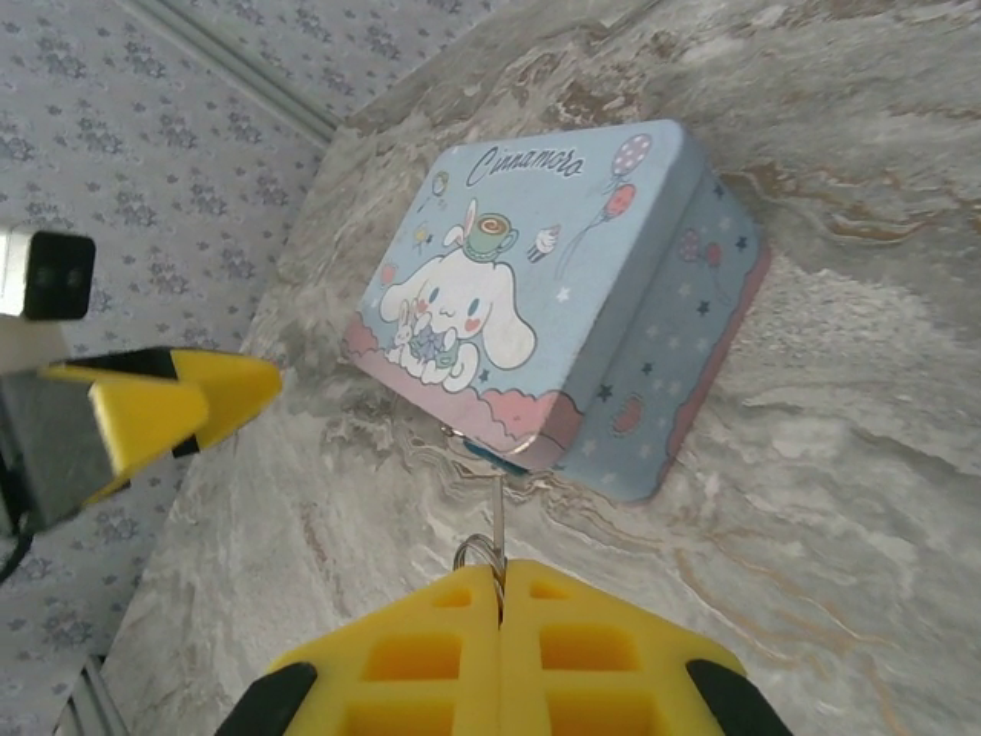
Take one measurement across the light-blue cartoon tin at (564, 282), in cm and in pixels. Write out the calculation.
Physical size ≈ 12.8 cm
Edge pixels: (482, 448), (645, 121)
Size in the image = √((645 - 482)² + (448 - 121)²) = 365 px
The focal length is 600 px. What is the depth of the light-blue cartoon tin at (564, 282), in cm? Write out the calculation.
Distance from the camera = focal length × physical size / size in the image = 600 × 12.8 / 365 = 21.0 cm
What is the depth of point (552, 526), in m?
0.267
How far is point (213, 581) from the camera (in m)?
0.504
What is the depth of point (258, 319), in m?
0.715
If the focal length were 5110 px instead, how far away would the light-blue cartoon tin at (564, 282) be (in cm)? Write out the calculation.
Distance from the camera = focal length × physical size / size in the image = 5110 × 12.8 / 365 = 179.2 cm
